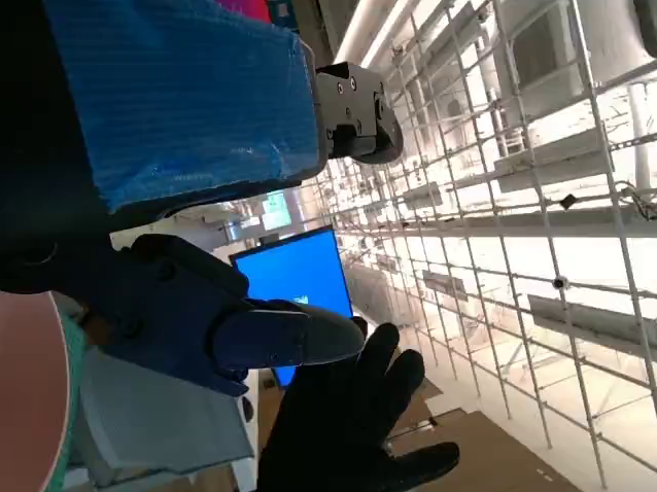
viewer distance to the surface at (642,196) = 232.1 cm
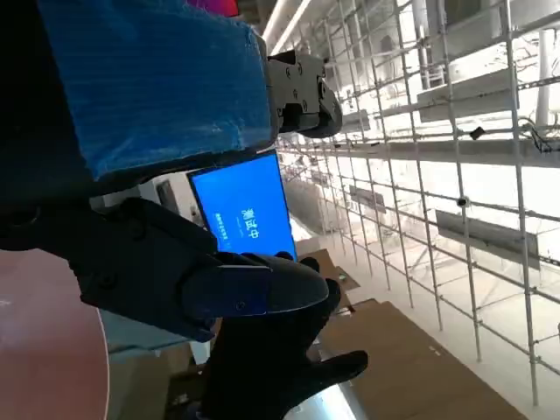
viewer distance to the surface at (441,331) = 366.1 cm
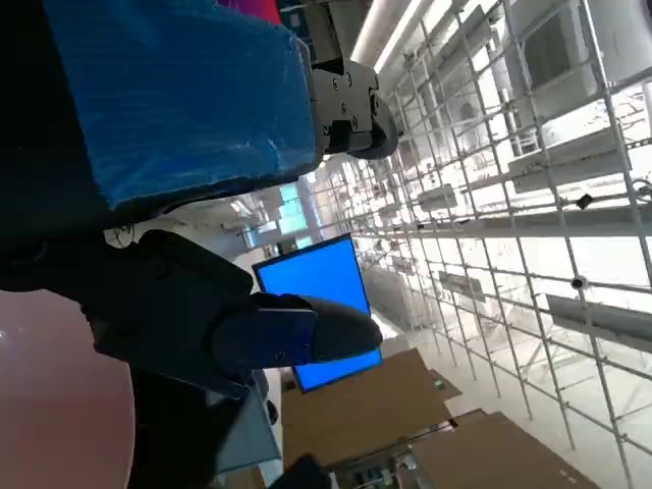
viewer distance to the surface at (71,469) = 29.3 cm
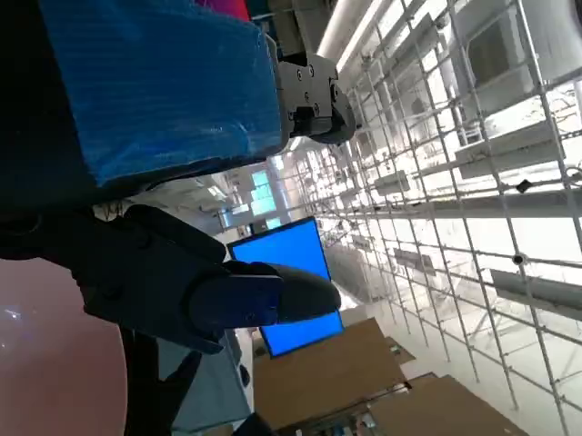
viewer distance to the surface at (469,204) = 354.8 cm
